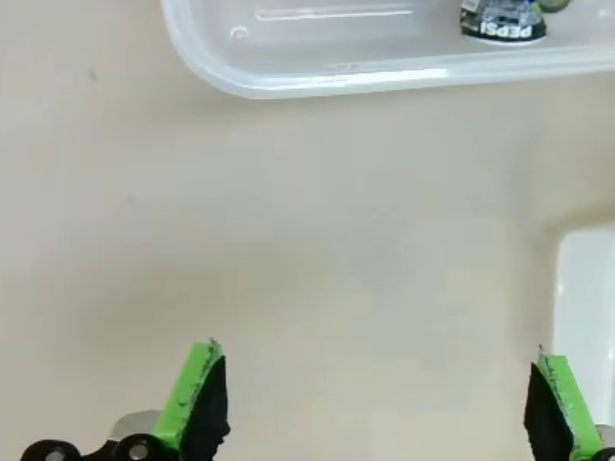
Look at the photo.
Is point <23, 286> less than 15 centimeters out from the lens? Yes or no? no
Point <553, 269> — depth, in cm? The depth is 46.3 centimeters.
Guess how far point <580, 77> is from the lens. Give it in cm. It's roughly 44.7 centimeters from the lens.
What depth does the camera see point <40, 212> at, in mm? 367 millimeters, roughly.
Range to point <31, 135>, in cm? Somewhere near 36.0 centimeters.
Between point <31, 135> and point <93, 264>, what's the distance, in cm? roughly 10.4 centimeters
